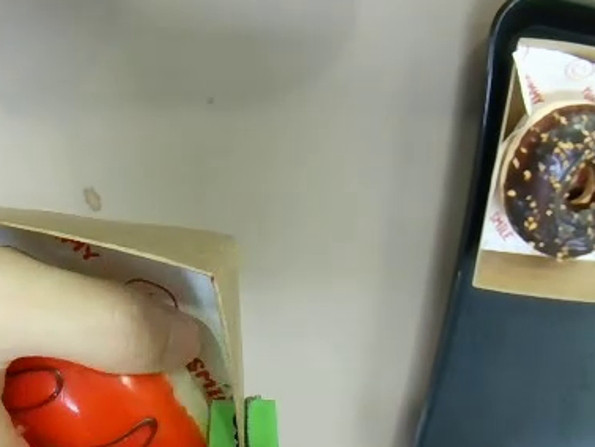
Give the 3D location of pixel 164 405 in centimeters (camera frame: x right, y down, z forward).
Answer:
(-3.3, 4.6, 13.6)

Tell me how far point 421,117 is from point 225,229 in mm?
134

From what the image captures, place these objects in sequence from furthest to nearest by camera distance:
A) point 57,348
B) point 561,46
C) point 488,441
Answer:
1. point 488,441
2. point 561,46
3. point 57,348

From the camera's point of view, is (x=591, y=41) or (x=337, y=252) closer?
(x=591, y=41)

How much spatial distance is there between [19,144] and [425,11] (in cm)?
25.2

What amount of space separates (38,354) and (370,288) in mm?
263

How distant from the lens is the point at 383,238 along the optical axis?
34.8 centimetres

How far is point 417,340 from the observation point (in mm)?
377

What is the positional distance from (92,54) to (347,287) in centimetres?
21.1

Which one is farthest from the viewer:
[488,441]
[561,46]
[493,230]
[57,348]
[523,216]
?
[488,441]

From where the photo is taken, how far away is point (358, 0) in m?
0.294

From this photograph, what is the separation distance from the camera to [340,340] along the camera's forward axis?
0.378m

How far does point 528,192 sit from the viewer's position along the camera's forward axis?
29.3 centimetres

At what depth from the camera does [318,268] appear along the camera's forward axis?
0.357m

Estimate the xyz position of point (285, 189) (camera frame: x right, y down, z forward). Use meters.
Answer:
(-0.007, -0.020, 0.337)

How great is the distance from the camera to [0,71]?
1.002 feet

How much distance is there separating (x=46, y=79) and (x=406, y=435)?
35.5 cm

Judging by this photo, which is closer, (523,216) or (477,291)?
(523,216)

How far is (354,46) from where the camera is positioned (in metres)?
0.304

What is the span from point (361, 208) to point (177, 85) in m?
0.129

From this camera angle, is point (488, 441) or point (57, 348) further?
point (488, 441)

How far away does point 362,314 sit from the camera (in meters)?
0.370

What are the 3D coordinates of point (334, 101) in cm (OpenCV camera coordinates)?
(2.1, -6.8, 31.6)
